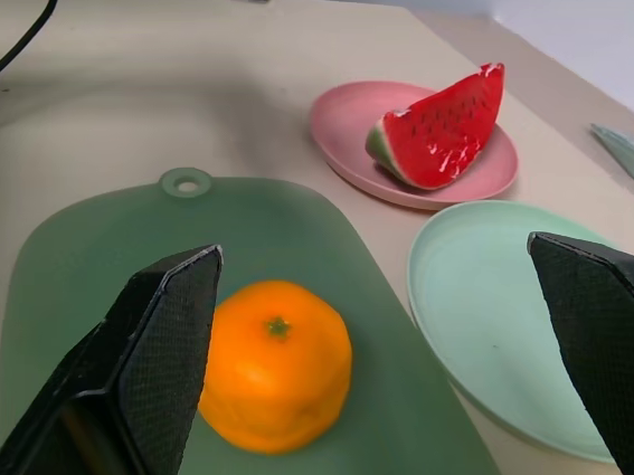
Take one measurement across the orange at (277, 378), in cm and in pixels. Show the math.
Real span ≈ 7.4 cm
Endpoints: (265, 452), (294, 283)
Span in the image = √((294 − 265)² + (452 − 283)²) = 171 px
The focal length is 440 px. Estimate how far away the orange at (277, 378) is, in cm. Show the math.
Distance from the camera = focal length × real span / span in the image = 440 × 7.4 / 171 = 19.0 cm
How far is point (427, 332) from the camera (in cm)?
25.7
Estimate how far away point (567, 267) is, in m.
0.086
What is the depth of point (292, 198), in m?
0.338
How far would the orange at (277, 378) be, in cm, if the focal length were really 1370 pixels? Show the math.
Distance from the camera = focal length × real span / span in the image = 1370 × 7.4 / 171 = 59.3 cm
